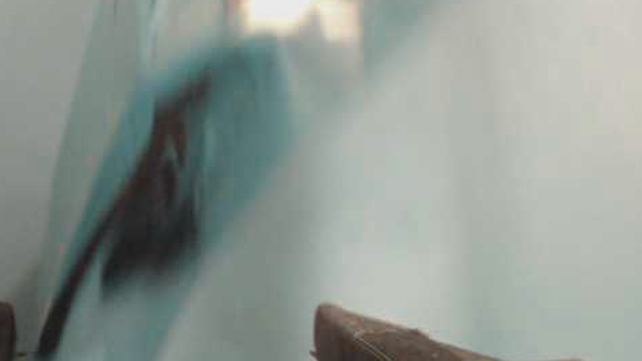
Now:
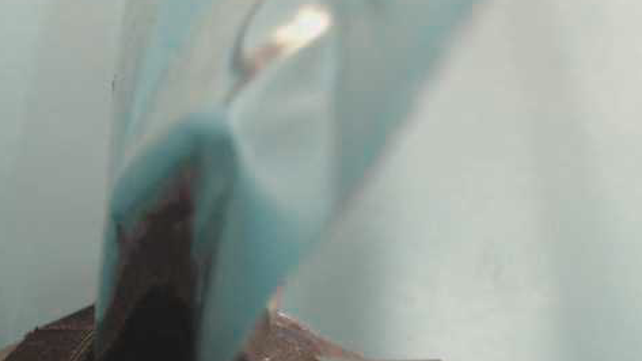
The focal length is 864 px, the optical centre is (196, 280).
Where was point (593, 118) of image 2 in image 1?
[514, 182]
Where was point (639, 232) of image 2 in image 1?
[547, 279]
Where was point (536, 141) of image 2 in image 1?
[465, 196]
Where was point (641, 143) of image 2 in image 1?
[553, 205]
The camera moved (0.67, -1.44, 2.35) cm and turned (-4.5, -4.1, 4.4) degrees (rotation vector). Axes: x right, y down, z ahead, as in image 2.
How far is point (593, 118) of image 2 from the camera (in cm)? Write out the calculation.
Match in image 1: (514, 182)
Lens distortion: small
Without the rotation = (514, 182) rotated by (4.5, 4.1, -4.4) degrees = (579, 81)
Disparity in y = 81 - 118 = -37 px
Pixels from centre = 81 - 280 = -199 px
Depth = (focal length * move down - pixels from centre * move ahead) / disparity = (864 * (-1.44) - (-199) * 2.35) / (-37) = (-1244.16 - (-467.65)) / (-37) = -776.51 / (-37) = 21.0 cm
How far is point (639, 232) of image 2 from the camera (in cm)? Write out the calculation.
Match in image 1: (547, 279)
Lens distortion: small
Without the rotation = (547, 279) rotated by (4.5, 4.1, -4.4) degrees = (619, 179)
Disparity in y = 179 - 232 = -53 px
Pixels from centre = 179 - 280 = -101 px
Depth = (focal length * move down - pixels from centre * move ahead) / disparity = (864 * (-1.44) - (-101) * 2.35) / (-53) = (-1244.16 - (-237.35)) / (-53) = -1006.81 / (-53) = 19.0 cm
